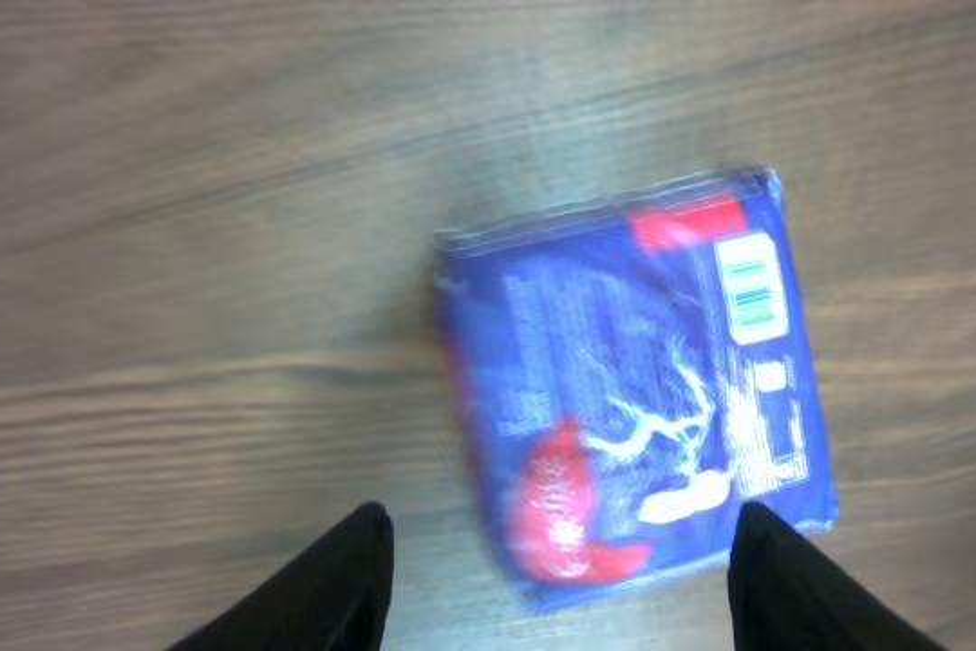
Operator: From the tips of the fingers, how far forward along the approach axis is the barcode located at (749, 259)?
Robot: 12.5 cm
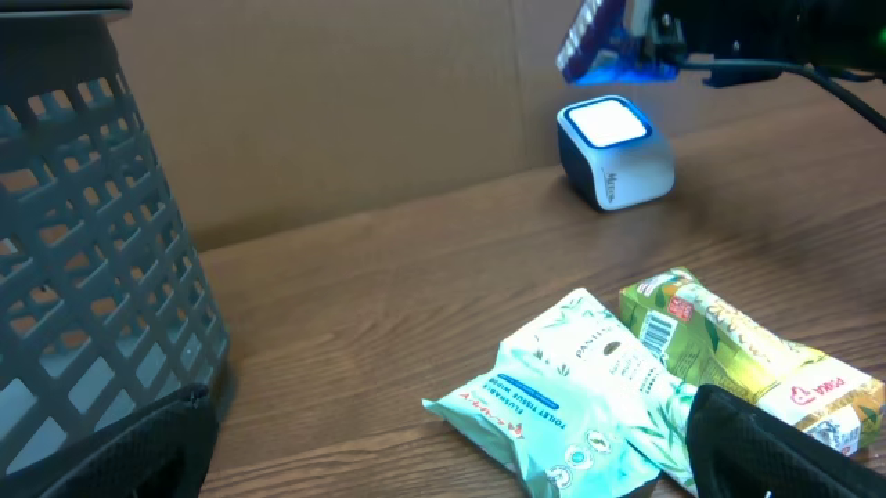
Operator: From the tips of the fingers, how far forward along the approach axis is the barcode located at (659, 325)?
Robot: 16.5 cm
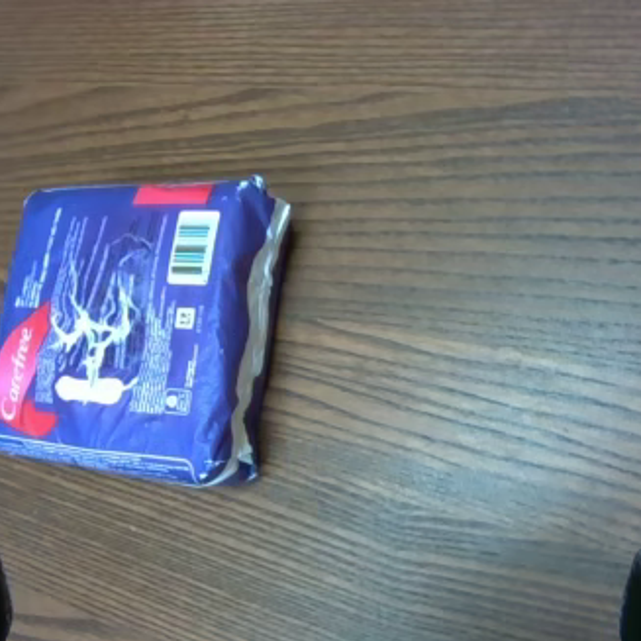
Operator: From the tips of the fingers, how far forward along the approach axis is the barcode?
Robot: 19.3 cm
